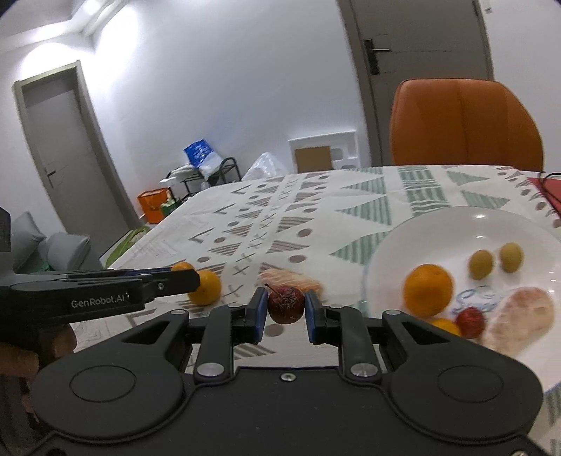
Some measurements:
> Which of these is closer to the viewer: the point at (261,354) or the point at (104,227)? Tell me briefly.
Going with the point at (261,354).
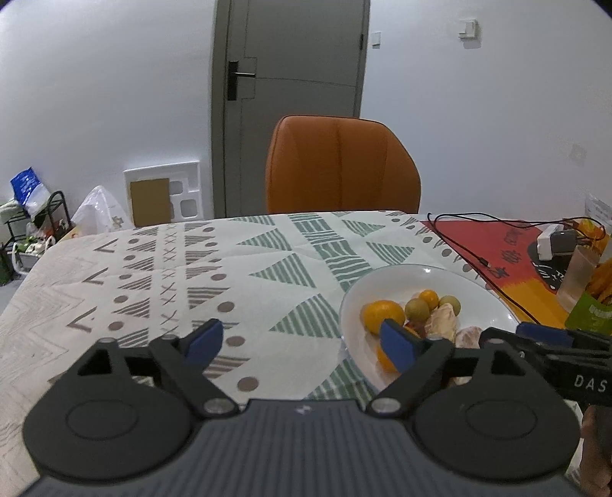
> Which of these is closer to the viewer: the point at (418,158) or the point at (322,96)? Tell me briefly.
Going with the point at (418,158).
